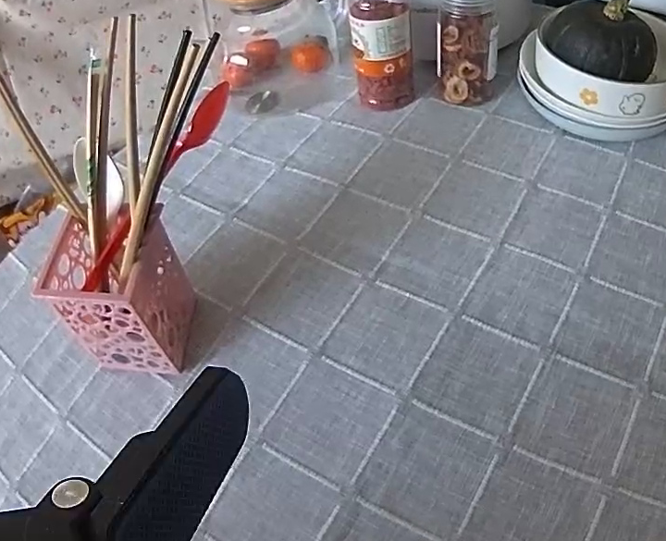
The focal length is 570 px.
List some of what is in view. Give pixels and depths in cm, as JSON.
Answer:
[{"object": "red plastic spoon", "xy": [197, 122], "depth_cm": 33.8}]

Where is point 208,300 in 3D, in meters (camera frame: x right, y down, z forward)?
(-0.097, 0.024, 0.435)

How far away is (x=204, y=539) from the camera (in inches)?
12.73

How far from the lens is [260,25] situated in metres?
0.509

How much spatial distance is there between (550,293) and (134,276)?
0.922 ft

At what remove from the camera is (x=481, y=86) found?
1.692 ft

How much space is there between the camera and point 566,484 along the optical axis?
30.3 cm

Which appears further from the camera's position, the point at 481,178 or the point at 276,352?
the point at 481,178

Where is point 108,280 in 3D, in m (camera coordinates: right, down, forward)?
(-0.156, 0.010, 0.372)

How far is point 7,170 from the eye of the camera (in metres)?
0.732

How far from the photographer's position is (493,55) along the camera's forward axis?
1.610 ft

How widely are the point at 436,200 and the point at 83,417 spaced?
0.329 metres

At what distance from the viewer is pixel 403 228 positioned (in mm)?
447

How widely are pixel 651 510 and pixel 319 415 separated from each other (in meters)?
0.214

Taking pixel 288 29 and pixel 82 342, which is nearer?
pixel 82 342

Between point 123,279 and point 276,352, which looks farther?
point 276,352

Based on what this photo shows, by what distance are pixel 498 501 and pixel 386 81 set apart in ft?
1.244

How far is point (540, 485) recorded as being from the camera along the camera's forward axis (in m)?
0.306
